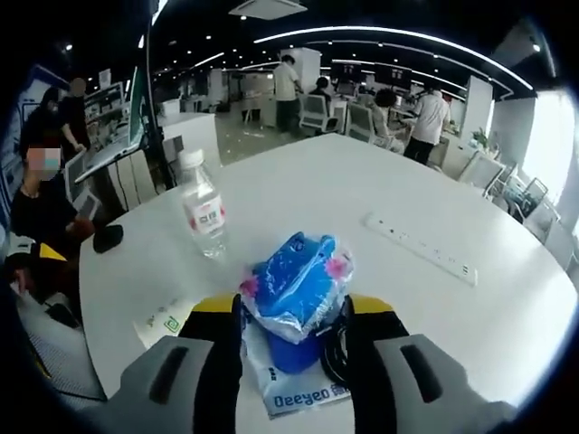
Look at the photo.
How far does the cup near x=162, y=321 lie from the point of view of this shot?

14.5 cm

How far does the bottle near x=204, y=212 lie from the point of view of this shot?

23.3 cm

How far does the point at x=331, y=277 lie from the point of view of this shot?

22.8 cm

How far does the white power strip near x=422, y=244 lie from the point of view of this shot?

32.7 cm

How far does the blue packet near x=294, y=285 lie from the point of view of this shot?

19.8 cm

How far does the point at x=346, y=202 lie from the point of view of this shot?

43.2 cm

